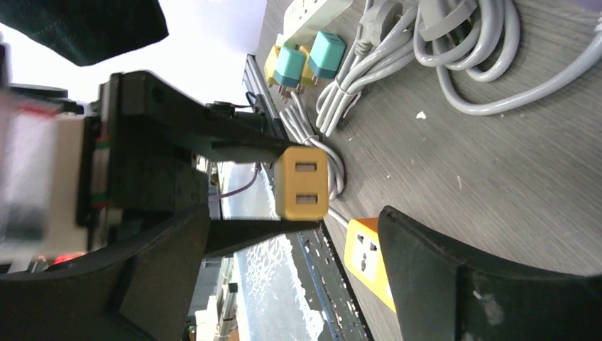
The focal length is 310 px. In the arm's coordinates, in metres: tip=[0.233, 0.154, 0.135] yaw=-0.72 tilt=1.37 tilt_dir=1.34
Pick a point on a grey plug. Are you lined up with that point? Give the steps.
Grey plug: pixel (433, 30)
Going straight down, the gripper lands at: (291, 211)
Offset right in the picture ~ 0.021 m
Offset up in the picture ~ 0.108 m
Picture right, in the arm's axes = (cos(yaw), sin(yaw)) = (cos(-0.72), sin(-0.72)) = (0.752, -0.659)
Picture up, in the arm's axes = (-sin(yaw), cos(yaw)) = (0.659, 0.752)
Move = offset right * picture right + offset up * picture up = 0.021 * (0.752, -0.659) + 0.108 * (0.659, 0.752) = (0.087, 0.067) m
Goal = tip + move = (0.233, 0.154) + (0.087, 0.067) = (0.320, 0.221) m
Length of the move = sqrt(0.087**2 + 0.067**2) = 0.110 m
Lined up (within 0.02 m)? 0.110 >= 0.02, so no
